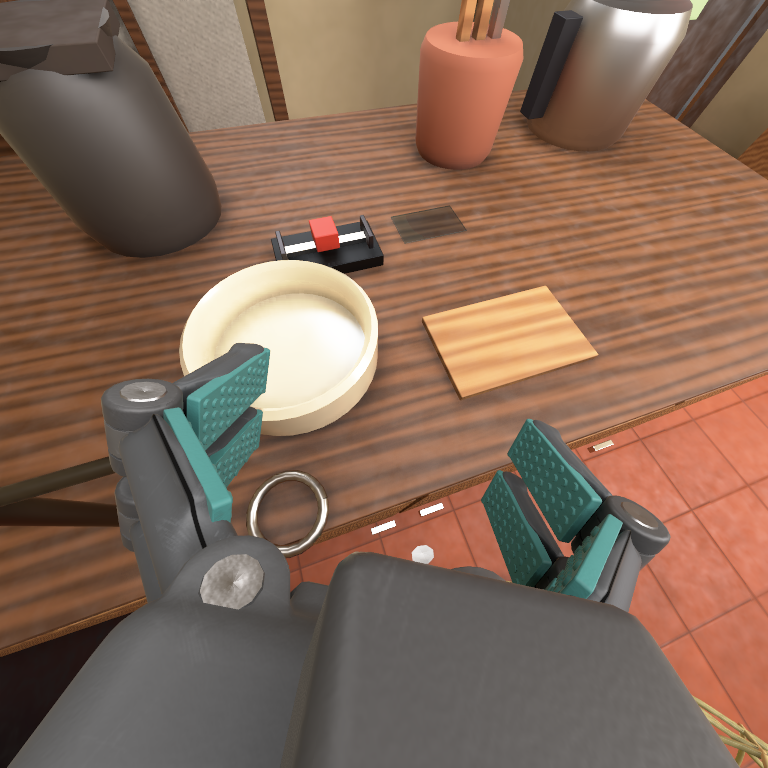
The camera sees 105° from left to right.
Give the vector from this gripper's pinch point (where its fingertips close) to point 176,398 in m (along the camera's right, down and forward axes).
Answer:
(-0.054, -0.018, -0.060)

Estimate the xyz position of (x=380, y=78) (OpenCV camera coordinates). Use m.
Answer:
(-0.024, -2.115, 2.031)

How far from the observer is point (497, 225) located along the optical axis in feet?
2.36

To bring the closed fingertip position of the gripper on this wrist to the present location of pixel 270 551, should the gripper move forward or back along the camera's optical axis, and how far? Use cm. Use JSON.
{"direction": "back", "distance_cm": 8.7}

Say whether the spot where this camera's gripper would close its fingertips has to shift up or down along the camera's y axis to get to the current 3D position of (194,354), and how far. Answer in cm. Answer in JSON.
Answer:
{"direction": "up", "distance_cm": 6.6}

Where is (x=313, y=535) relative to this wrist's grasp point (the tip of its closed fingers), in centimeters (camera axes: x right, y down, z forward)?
(-9.7, 18.3, 26.3)

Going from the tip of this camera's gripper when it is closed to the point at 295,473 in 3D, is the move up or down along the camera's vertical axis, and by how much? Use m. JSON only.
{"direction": "down", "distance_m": 0.110}

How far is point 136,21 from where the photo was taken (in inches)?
53.19

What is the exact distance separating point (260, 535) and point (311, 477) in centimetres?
9.7

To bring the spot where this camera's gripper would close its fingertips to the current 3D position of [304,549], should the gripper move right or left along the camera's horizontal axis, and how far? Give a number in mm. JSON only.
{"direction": "left", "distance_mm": 108}

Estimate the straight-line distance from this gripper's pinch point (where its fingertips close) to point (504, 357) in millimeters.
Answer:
459

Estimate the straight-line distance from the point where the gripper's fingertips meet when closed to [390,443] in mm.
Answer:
346

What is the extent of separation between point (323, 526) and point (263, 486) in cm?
10.4

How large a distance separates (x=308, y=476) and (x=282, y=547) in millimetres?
95

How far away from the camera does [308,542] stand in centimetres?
39.4

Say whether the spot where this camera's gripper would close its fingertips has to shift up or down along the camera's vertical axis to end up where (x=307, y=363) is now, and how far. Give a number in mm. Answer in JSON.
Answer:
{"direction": "up", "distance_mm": 57}

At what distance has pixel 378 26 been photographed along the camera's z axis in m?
1.82

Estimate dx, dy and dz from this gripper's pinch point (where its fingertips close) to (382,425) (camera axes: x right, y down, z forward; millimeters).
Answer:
(-4, 47, 351)

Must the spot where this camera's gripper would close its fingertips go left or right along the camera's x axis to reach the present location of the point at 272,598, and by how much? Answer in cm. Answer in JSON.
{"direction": "left", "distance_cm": 1.7}

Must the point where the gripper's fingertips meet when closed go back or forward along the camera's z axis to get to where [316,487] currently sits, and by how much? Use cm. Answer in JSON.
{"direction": "forward", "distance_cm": 29.1}
